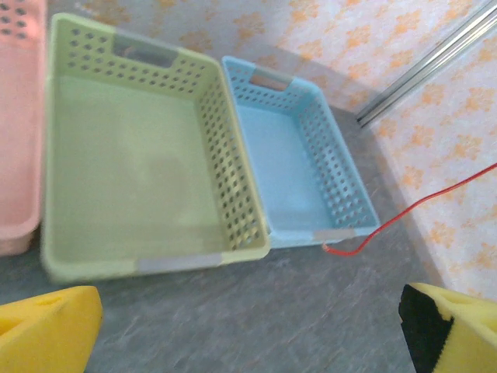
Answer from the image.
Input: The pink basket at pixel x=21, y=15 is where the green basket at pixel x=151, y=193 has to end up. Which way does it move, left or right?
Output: left
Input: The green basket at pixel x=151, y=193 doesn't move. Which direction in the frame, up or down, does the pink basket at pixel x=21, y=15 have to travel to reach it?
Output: down
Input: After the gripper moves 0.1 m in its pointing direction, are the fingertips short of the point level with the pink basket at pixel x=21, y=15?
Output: Yes
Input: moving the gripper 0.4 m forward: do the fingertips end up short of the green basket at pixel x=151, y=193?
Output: No
